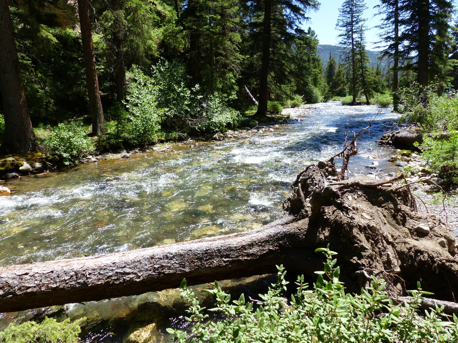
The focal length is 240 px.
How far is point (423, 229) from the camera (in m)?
3.09
